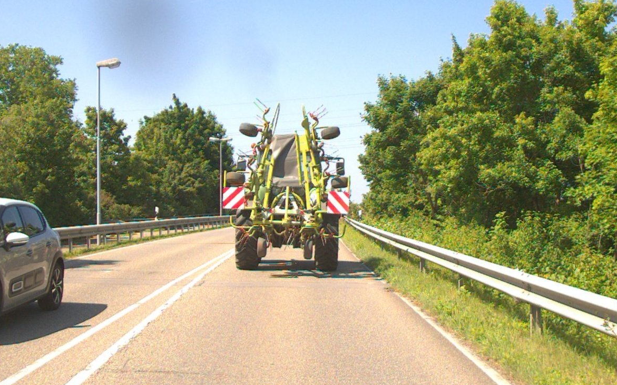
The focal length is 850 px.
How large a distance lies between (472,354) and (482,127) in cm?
1998

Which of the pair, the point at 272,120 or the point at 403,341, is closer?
the point at 403,341

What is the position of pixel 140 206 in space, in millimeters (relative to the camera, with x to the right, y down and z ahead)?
(-12472, 1029, 63220)

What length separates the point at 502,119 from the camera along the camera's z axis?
99.5ft

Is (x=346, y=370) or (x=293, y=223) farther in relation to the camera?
(x=293, y=223)

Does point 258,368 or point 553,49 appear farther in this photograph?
point 553,49

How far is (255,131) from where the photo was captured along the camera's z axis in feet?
57.0

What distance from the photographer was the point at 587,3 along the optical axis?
27.4 meters

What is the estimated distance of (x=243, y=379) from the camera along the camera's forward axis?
7.23 meters

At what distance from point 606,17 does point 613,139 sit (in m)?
8.94

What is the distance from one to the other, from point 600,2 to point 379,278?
14.5 m

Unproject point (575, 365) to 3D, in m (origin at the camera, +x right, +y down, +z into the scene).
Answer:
(2.36, 1.46, 7.54)

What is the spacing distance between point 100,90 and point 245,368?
23.7 m

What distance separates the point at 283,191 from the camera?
1801 cm

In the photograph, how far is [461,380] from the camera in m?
7.28

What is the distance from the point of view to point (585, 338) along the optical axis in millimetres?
8474

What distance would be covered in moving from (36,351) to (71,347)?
366 mm

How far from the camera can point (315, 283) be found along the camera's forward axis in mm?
15724

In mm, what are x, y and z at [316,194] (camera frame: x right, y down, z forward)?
(167, 54, 18398)

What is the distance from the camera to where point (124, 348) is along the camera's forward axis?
341 inches

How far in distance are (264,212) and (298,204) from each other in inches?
29.0

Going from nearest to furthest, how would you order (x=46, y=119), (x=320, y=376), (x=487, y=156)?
(x=320, y=376) → (x=487, y=156) → (x=46, y=119)

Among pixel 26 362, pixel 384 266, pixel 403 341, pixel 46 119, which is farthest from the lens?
pixel 46 119
